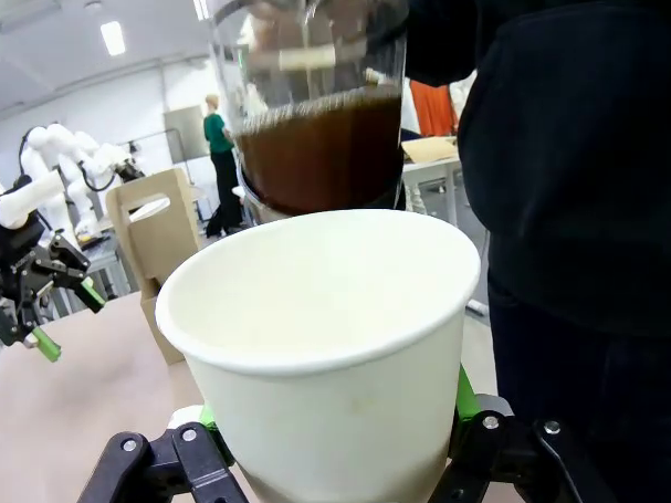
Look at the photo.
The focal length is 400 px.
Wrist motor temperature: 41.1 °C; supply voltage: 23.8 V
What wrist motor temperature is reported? 41.1 °C
Which is more close to camera, pixel [29, 81] or the carrier at [159, 230]? The carrier at [159, 230] sits closer.
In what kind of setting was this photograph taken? It was taken in an indoor workspace with white walls, tables and robotic equipment.
distance pixel [86, 157] and pixel [38, 367]
Report lengths in cm. They're about 176.6 cm apart.
Is it pixel [38, 491] or pixel [38, 367] that's closer to the camera? Pixel [38, 491] is closer.
If you measured straight from pixel [564, 451] to the carrier at [159, 230] with a ruler, what would you get, in cm? ~52.4 cm
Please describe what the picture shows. A gripper holds a white cup in front of a clear container of dark brown liquid, with a person in dark clothing on the right and a cardboard carrier and another robot arm on the left.
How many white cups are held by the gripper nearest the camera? One white cup
